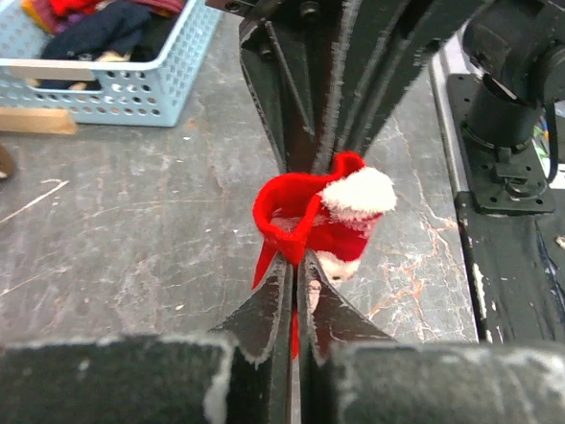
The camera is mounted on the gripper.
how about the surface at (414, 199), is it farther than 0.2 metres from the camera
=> yes
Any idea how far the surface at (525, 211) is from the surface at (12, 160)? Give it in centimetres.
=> approx. 49.6 centimetres
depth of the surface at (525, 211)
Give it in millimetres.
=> approx. 352 millimetres
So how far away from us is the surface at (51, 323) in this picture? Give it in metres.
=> approx. 0.322 metres
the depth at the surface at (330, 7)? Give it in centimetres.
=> approx. 14.3 centimetres
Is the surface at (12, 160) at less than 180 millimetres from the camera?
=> no
